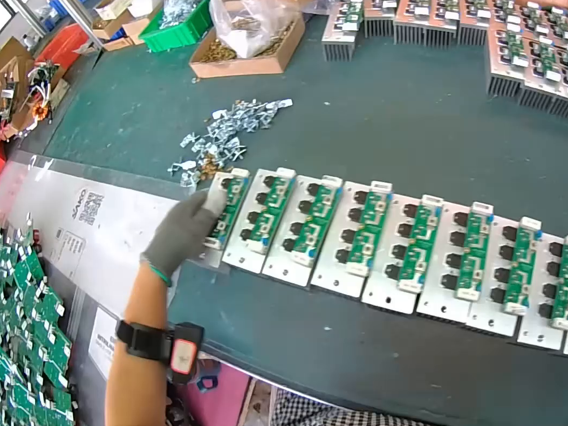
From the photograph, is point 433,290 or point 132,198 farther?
point 132,198

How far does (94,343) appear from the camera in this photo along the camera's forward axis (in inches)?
19.66

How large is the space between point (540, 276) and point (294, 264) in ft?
0.927

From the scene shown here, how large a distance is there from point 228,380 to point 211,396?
0.077 meters

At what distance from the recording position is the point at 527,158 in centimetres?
37.6

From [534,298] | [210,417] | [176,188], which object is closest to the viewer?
[534,298]

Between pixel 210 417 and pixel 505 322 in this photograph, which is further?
pixel 210 417

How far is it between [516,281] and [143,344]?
399 millimetres

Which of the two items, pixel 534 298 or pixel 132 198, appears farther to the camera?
pixel 132 198

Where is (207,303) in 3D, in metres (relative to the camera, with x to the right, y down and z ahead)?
(-0.112, 0.124, 0.451)

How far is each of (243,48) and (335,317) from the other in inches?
18.69

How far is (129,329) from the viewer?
31.9 centimetres

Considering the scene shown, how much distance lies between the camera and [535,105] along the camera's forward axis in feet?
1.293

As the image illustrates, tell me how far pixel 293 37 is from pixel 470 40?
0.337 metres

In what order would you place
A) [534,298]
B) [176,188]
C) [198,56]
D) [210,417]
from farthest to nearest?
[210,417], [198,56], [176,188], [534,298]

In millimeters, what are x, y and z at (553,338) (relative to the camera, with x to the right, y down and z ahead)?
(281, 133, 248)

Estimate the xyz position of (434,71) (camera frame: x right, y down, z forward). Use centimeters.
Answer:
(24.3, -24.6, 48.5)

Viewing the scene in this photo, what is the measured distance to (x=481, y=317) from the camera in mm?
287

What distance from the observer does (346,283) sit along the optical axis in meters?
0.351

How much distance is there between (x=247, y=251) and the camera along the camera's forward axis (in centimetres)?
40.4

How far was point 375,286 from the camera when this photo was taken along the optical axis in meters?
0.339

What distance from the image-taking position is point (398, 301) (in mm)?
326

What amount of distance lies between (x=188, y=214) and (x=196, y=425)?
0.693 m
